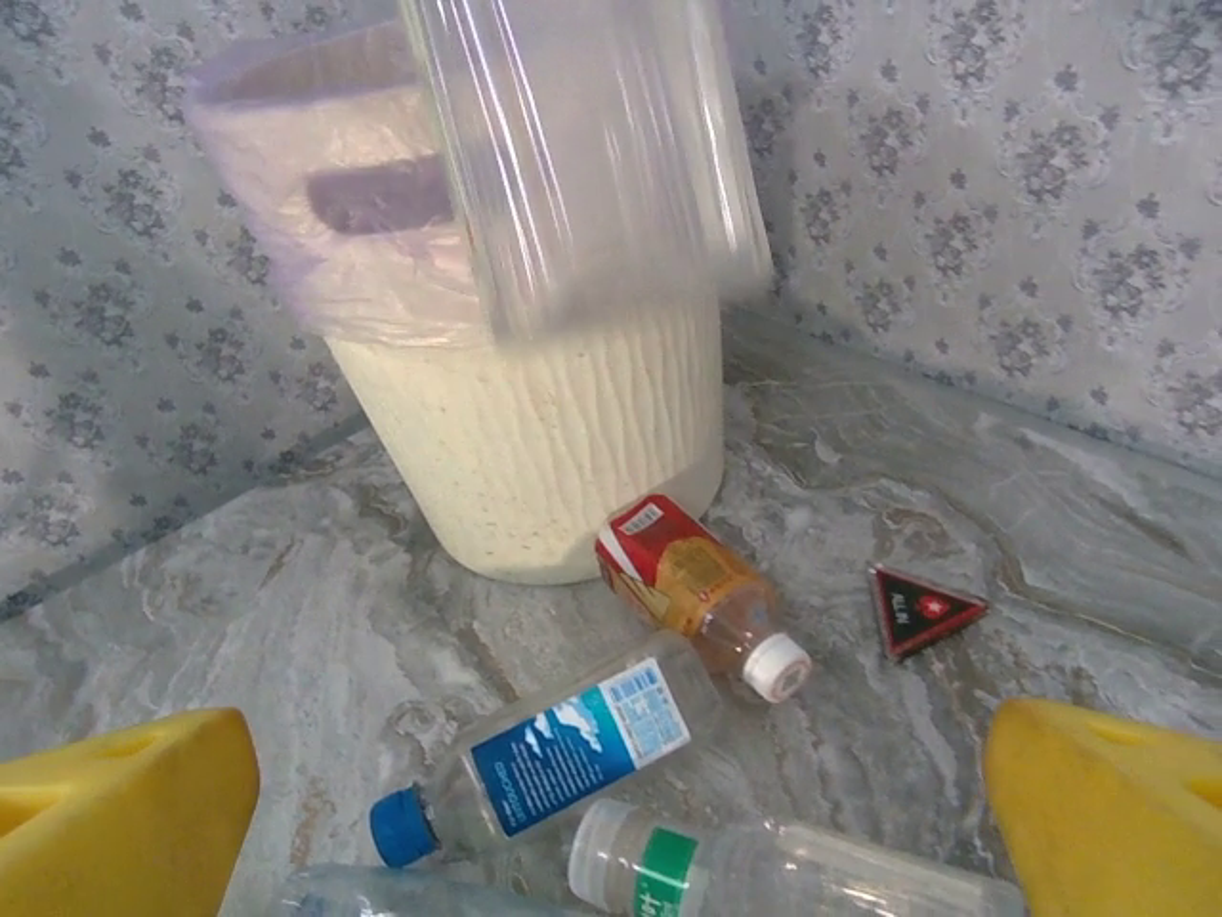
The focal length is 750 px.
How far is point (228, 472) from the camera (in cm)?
66.2
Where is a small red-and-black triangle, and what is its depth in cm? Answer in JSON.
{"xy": [923, 612], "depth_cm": 39.9}
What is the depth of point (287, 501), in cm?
60.3
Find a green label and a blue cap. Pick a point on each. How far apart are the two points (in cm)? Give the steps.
Green label: pixel (663, 868), depth ≈ 28.3 cm
Blue cap: pixel (401, 830), depth ≈ 31.9 cm
Difference across the image ≈ 11.0 cm
Depth difference = 31.9 - 28.3 = 3.6 cm
Distance = sqrt(difference across the image^2 + depth difference^2) = sqrt(11.0^2 + 3.6^2) = 11.6 cm
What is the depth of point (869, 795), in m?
0.34
